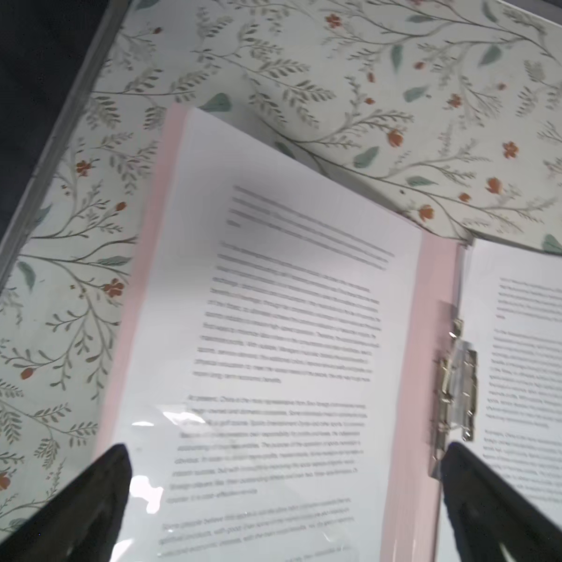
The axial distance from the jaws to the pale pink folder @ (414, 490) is 10.5 centimeters.
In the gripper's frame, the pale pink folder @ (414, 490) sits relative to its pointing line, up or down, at 18.6 centimeters down.
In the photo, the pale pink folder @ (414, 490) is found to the right of the gripper.
